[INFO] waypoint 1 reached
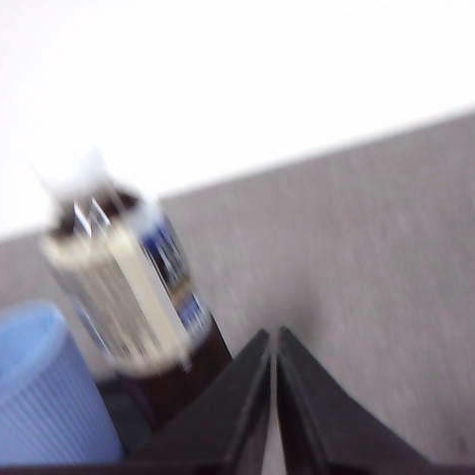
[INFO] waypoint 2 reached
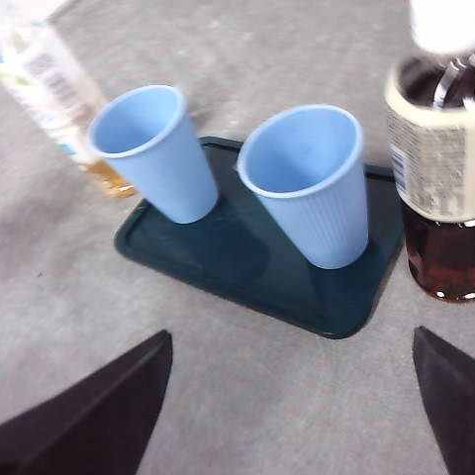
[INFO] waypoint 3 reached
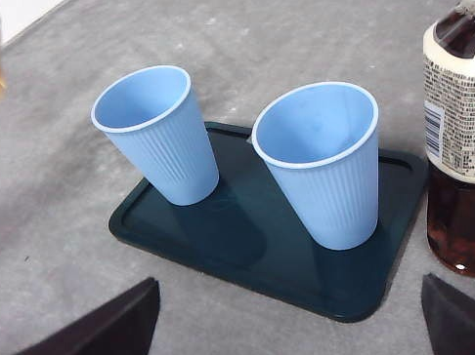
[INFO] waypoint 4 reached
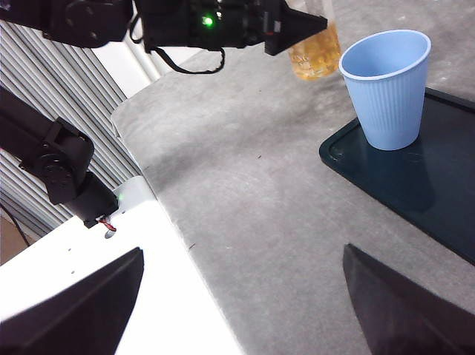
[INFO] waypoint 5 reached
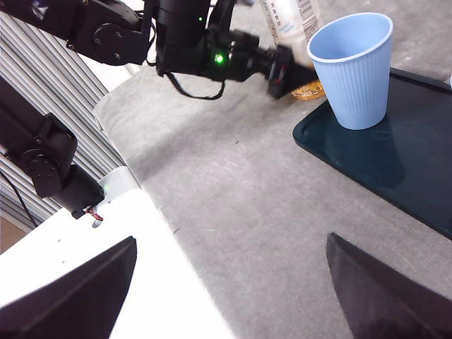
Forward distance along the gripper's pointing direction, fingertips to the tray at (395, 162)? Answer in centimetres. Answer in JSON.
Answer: {"answer_cm": 20.1}
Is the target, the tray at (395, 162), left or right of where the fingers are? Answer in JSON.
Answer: {"answer": "right"}
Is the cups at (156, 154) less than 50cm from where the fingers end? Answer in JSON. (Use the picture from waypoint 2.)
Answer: {"answer": true}
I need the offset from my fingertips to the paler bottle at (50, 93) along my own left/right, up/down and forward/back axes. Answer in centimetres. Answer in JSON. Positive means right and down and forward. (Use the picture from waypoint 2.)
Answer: {"right_cm": -19.9, "down_cm": -4.8, "forward_cm": 28.3}
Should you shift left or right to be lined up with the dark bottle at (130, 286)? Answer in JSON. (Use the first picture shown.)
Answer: {"answer": "left"}
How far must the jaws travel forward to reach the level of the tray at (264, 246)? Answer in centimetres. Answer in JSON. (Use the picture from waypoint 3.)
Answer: {"answer_cm": 20.7}
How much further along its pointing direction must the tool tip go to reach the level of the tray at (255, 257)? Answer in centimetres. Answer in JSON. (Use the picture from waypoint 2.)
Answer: {"answer_cm": 24.1}
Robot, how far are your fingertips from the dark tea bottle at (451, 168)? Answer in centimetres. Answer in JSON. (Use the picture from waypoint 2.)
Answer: {"answer_cm": 13.0}
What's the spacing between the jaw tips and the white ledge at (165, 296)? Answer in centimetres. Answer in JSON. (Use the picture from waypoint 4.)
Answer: {"answer_cm": 27.7}
